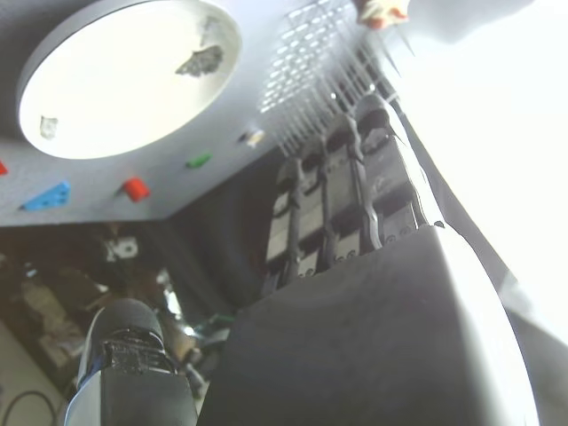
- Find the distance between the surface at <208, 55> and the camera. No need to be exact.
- about 280 millimeters
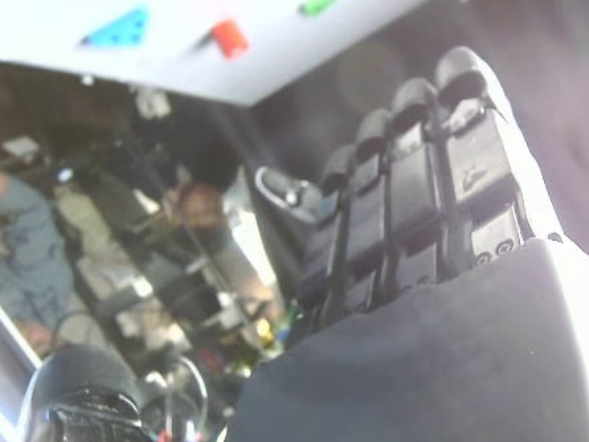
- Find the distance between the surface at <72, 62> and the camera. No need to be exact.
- about 401 millimeters
